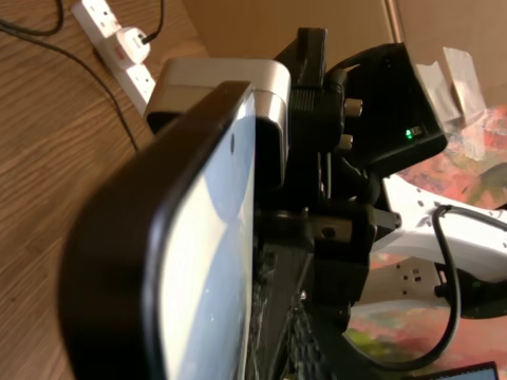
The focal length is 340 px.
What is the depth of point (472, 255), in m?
0.32
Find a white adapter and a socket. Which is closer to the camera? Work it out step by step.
White adapter: pixel (121, 49), depth ≈ 47.6 cm
Socket: pixel (136, 84), depth ≈ 52.4 cm
Comparison: 47.6 < 52.4
Answer: white adapter
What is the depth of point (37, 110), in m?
0.38
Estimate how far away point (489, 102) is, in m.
0.84
